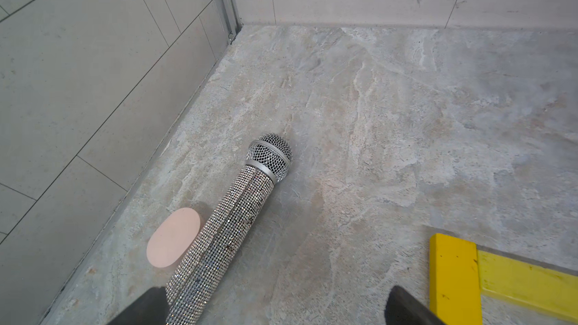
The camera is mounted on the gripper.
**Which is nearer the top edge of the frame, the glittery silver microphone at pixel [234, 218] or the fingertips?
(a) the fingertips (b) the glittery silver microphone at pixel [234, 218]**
(b)

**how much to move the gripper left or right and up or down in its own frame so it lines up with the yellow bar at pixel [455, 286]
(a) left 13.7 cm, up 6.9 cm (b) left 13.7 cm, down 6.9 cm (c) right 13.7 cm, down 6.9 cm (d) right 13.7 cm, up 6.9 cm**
(c)

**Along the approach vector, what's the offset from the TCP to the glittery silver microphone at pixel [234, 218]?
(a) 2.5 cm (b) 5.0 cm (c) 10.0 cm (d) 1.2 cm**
(c)

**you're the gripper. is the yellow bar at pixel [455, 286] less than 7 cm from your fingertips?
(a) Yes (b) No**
(b)

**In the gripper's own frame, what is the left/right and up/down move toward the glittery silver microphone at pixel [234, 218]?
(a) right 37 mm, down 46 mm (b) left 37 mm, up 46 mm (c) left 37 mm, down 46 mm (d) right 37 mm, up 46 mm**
(c)

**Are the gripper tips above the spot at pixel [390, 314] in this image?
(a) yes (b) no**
(a)

